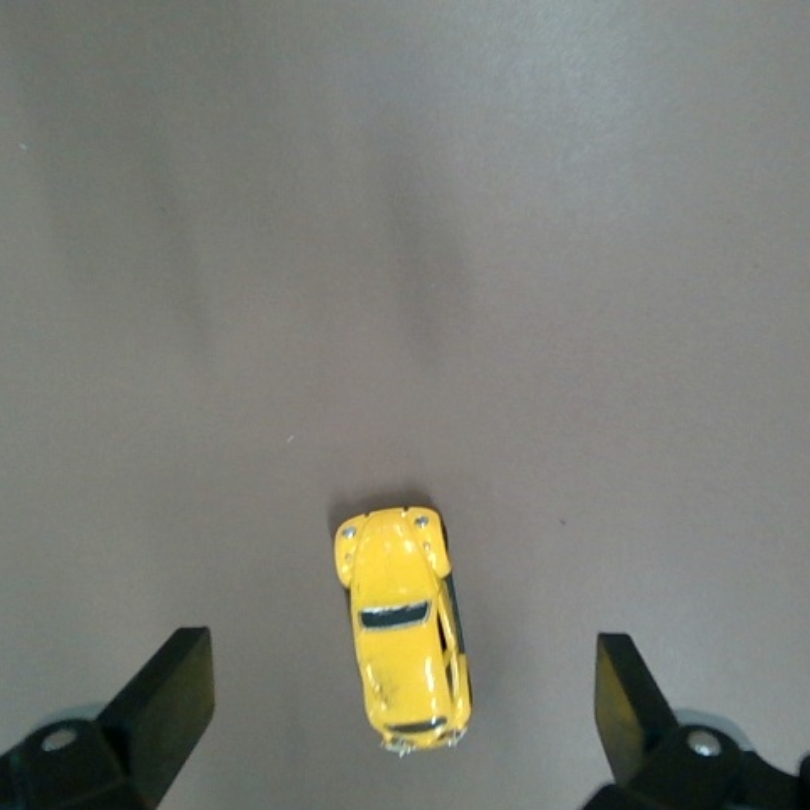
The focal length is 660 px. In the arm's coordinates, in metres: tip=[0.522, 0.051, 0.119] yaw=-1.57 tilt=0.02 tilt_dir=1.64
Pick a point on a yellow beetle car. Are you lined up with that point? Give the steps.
Yellow beetle car: at (394, 569)
Going straight down, the gripper lands at: (430, 519)
Gap right in the picture ≈ -0.014 m
Gap up in the picture ≈ -0.017 m
Picture right, in the arm's axes = (cos(yaw), sin(yaw)) = (cos(-1.57), sin(-1.57)) = (0.001, -1.000)
Picture up, in the arm's axes = (-sin(yaw), cos(yaw)) = (1.000, 0.001)
Move = gap right · picture right + gap up · picture up = -0.014 · (0.001, -1.000) + (-0.017) · (1.000, 0.001) = (-0.017, 0.014) m
Target = tip + move = (0.522, 0.051) + (-0.017, 0.014) = (0.505, 0.065) m
Length of the move = √((-0.017)² + 0.014²) = 0.022 m
Lined up (within 0.02 m)? 0.022 ≥ 0.02, so no
